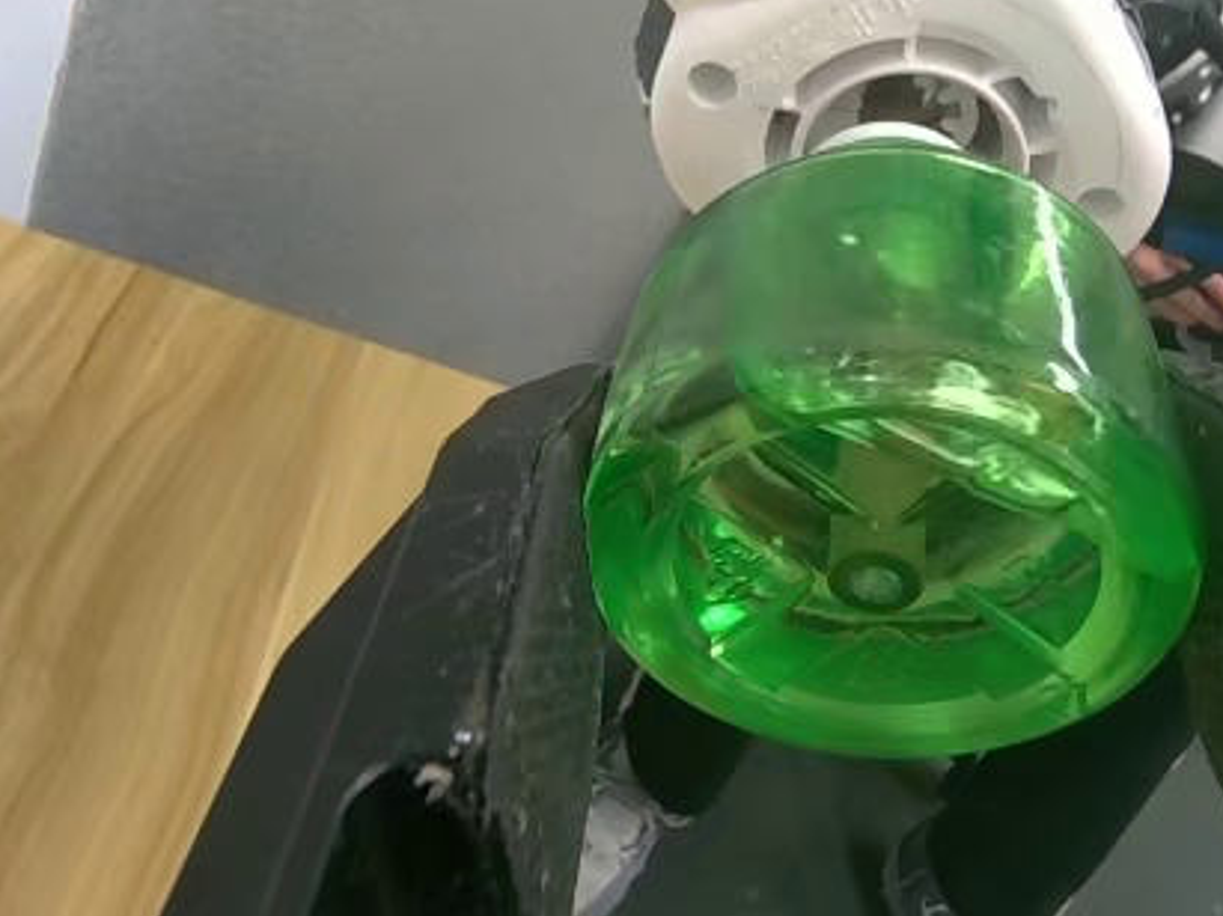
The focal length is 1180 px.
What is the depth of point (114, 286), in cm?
51.0
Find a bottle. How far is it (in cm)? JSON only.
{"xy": [885, 444], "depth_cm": 8.0}
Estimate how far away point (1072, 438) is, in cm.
7.6
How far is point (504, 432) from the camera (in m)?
0.083
